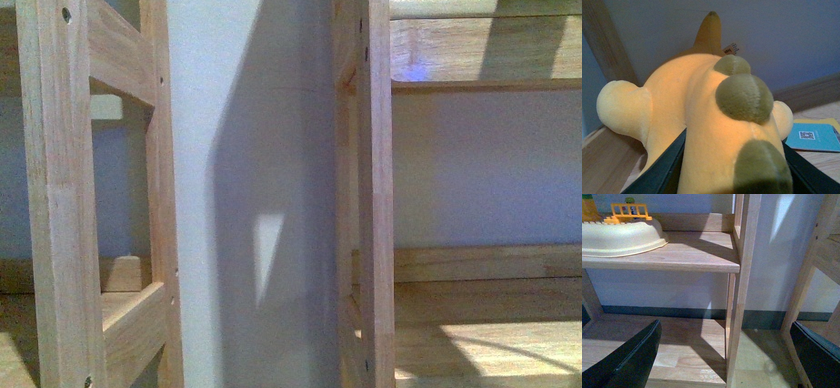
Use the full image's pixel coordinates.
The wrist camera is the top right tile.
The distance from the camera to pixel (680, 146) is 7.6 cm.
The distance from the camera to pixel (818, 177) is 6.1 cm.
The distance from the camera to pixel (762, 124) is 6.3 cm.
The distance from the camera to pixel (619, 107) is 14.3 cm.
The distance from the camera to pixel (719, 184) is 5.6 cm.
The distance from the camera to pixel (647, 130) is 13.4 cm.
